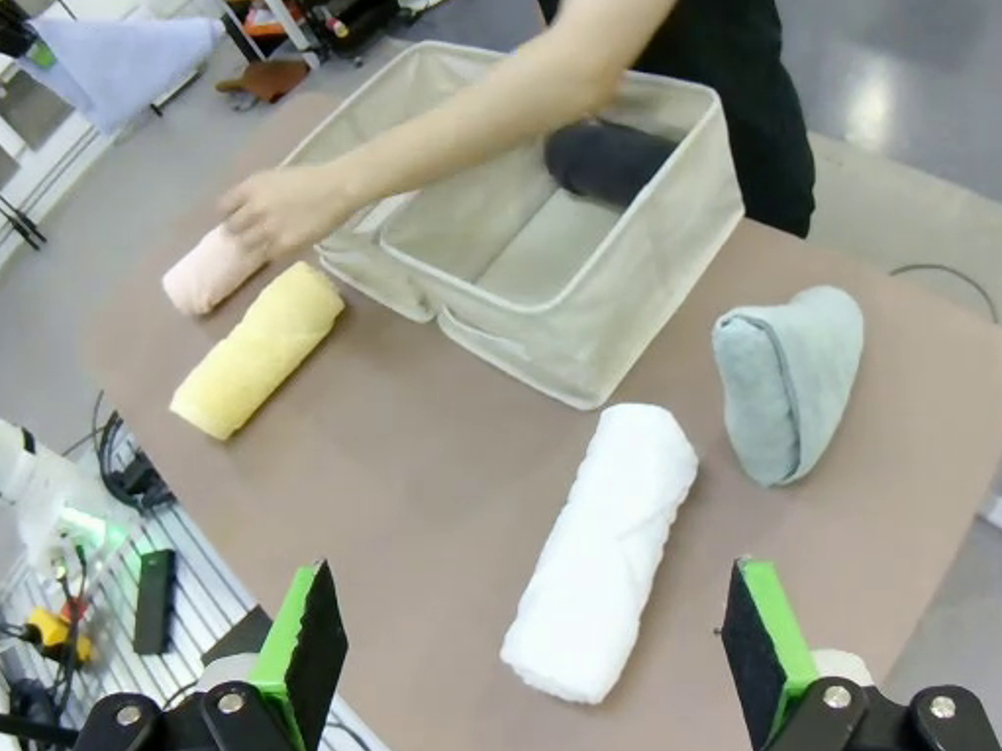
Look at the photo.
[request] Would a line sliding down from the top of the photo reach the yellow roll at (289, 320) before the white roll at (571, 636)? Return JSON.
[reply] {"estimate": "yes"}
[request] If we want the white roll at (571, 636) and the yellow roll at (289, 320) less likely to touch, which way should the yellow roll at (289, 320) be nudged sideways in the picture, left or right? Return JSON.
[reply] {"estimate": "left"}
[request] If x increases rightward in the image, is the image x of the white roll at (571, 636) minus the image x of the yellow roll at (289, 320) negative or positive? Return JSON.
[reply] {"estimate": "positive"}
